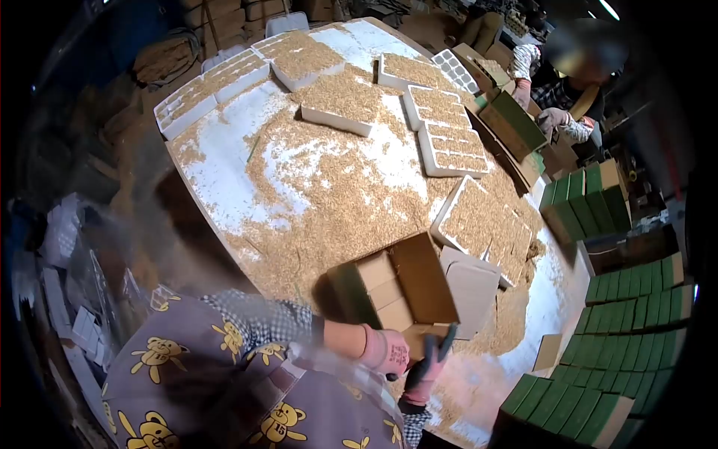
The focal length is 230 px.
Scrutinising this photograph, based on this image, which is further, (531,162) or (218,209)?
(531,162)

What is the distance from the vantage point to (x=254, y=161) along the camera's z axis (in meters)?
0.632

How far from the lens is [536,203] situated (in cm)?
81.2

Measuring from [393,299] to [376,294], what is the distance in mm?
50

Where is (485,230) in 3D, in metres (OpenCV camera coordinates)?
(0.410, 0.018, 0.634)

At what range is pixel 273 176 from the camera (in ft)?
2.097

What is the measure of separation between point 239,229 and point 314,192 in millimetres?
241

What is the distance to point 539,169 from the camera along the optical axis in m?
0.775

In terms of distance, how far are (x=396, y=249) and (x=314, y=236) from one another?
222mm

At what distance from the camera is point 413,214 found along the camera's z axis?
2.216 ft

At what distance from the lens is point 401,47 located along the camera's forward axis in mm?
889

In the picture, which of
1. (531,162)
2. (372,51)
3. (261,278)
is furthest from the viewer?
(372,51)

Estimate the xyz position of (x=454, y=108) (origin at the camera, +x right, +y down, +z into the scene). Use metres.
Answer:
(0.382, -0.444, 0.735)

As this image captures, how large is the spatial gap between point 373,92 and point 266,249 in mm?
607

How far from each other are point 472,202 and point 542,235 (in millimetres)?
503

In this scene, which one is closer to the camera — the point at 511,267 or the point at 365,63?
the point at 511,267

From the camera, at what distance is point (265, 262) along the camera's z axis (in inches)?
22.59

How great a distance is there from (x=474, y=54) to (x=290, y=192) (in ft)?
5.669

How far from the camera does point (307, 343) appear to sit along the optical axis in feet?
0.969

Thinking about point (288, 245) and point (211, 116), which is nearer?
point (288, 245)

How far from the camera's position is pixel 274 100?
0.697 meters

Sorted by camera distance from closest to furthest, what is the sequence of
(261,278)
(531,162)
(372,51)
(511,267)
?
(261,278)
(511,267)
(531,162)
(372,51)

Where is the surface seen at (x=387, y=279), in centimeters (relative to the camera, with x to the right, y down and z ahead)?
(9.2, 15.1, 61.7)
